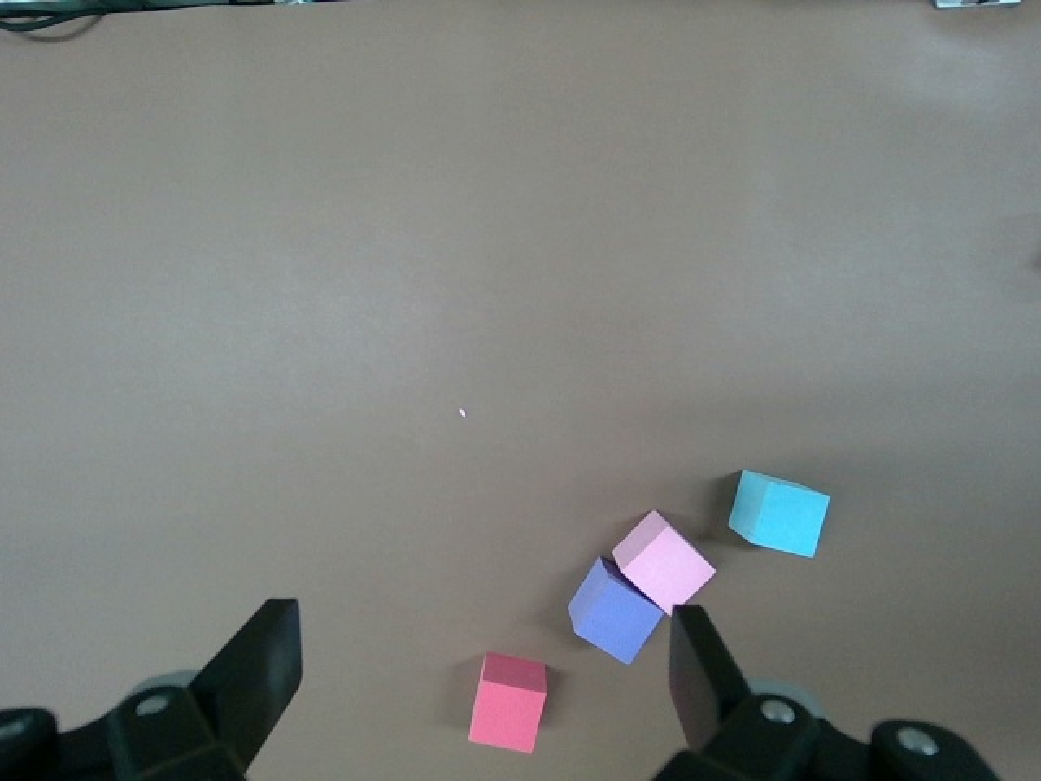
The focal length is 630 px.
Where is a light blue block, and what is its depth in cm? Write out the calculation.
Position in the image: (778, 513)
Edge pixels: (769, 547), (787, 482)
Size in pixels = √((787 − 769)² + (547 − 482)²) = 67 px
True size ≈ 6.2 cm
Depth = focal length × true size ÷ size in pixels = 630 × 6.2 ÷ 67 = 58.3 cm
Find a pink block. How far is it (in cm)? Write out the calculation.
Position in the image: (659, 562)
Edge pixels: (630, 532), (692, 594)
Size in pixels = √((692 − 630)² + (594 − 532)²) = 88 px
True size ≈ 7.9 cm
Depth = focal length × true size ÷ size in pixels = 630 × 7.9 ÷ 88 = 56.6 cm
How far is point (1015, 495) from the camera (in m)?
0.632
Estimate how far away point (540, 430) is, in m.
0.619
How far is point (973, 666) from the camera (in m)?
0.643
